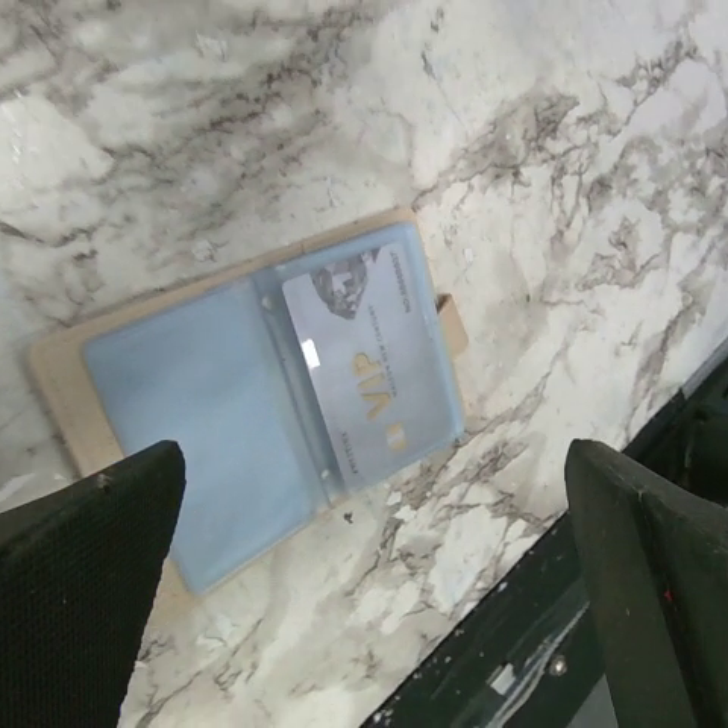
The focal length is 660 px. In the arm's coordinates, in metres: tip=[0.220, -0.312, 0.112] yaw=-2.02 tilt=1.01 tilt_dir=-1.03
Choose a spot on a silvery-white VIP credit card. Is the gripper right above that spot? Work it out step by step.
Silvery-white VIP credit card: pixel (370, 352)
Spot straight below the gripper: (199, 409)
Error right in the image ≈ 0.069 m
Error up in the image ≈ 0.016 m
Image right, in the arm's axes = (cos(yaw), sin(yaw)) = (cos(-2.02), sin(-2.02)) = (-0.434, -0.901)
Image up, in the arm's axes = (-sin(yaw), cos(yaw)) = (0.901, -0.434)
Move = error right · image right + error up · image up = 0.069 · (-0.434, -0.901) + 0.016 · (0.901, -0.434) = (-0.016, -0.069) m
New position = tip + move = (0.220, -0.312) + (-0.016, -0.069) = (0.204, -0.381) m
Distance to move = √((-0.016)² + (-0.069)²) = 0.071 m
Lined up (within 0.02 m)? 0.071 ≥ 0.02, so no
